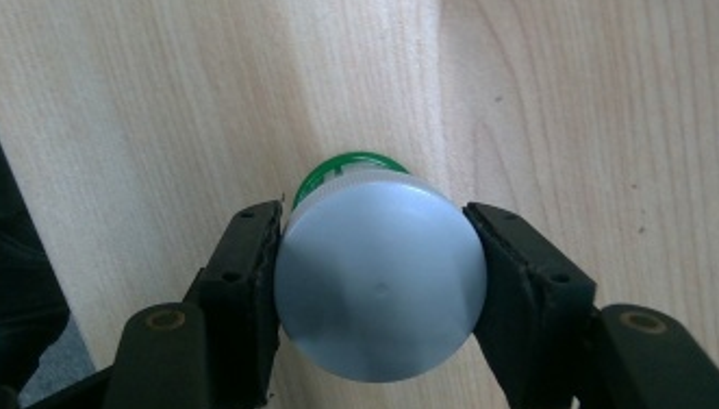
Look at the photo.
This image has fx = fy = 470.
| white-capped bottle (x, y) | (376, 283) |
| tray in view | No |
